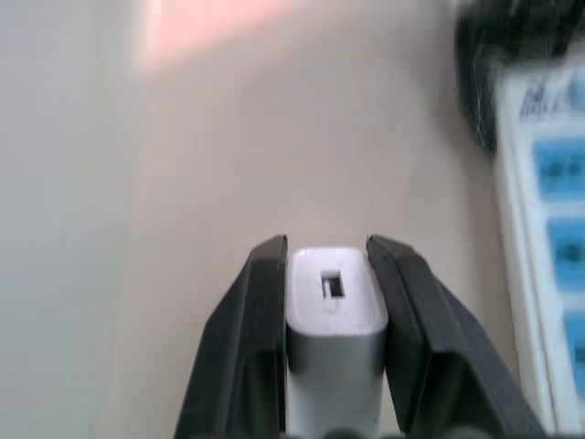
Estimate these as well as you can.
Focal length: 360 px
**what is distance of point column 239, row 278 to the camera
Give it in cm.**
7.9 cm.

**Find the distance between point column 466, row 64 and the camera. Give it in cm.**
19.8 cm.

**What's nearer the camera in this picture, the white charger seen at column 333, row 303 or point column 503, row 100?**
The white charger seen at column 333, row 303.

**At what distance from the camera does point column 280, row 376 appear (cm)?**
6.2 cm.

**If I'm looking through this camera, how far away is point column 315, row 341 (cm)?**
6.9 cm.

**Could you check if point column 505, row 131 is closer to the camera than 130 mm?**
No.

